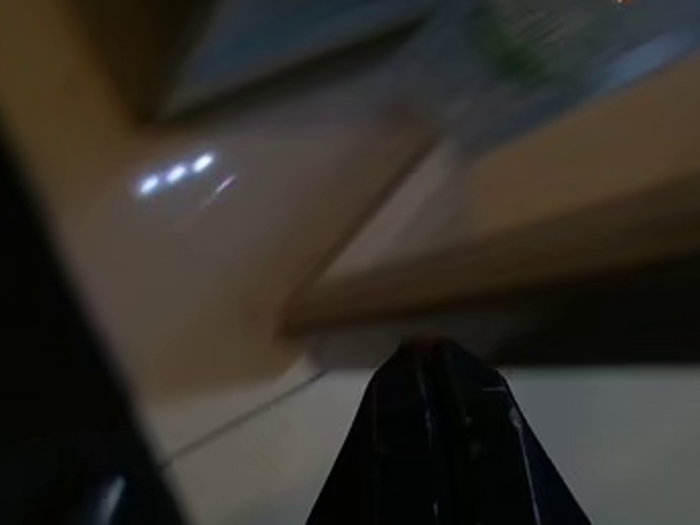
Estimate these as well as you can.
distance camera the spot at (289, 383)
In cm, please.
70.2 cm
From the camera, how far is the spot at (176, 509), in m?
0.644 m
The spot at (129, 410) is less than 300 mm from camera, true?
No
